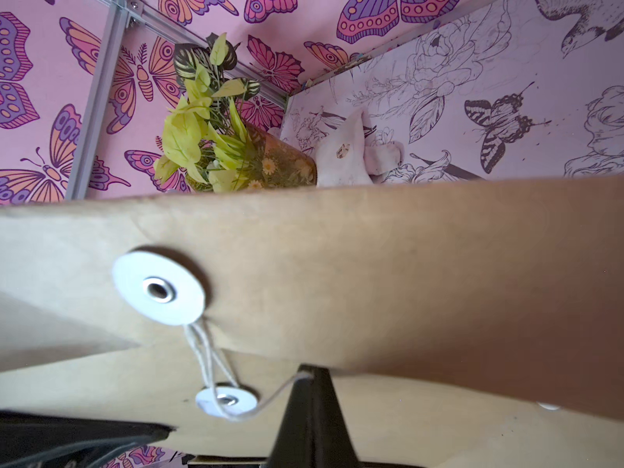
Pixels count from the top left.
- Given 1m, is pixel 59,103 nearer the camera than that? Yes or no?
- Yes
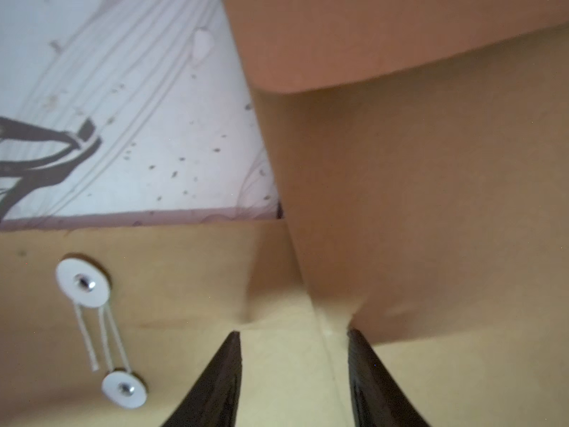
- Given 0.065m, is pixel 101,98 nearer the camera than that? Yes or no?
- No
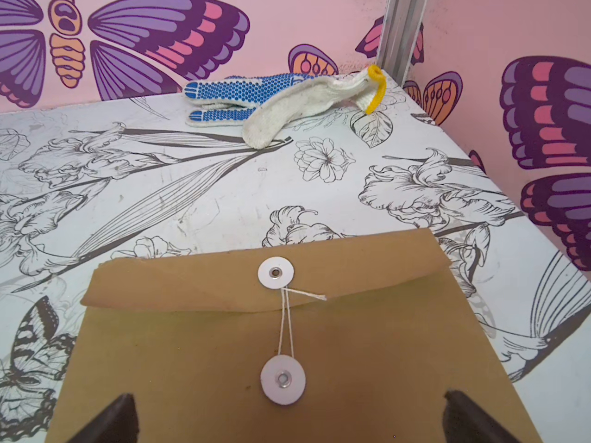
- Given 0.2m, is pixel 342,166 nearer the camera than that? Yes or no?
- No
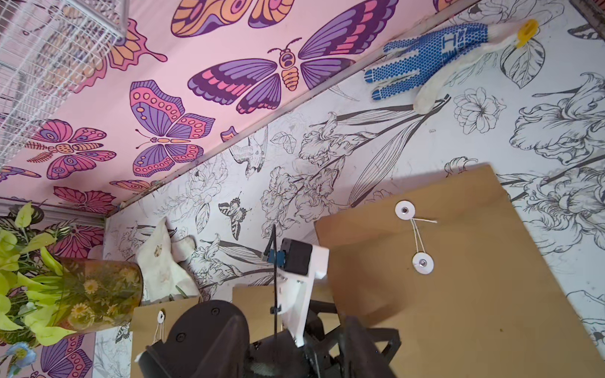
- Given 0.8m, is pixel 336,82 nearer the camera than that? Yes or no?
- Yes
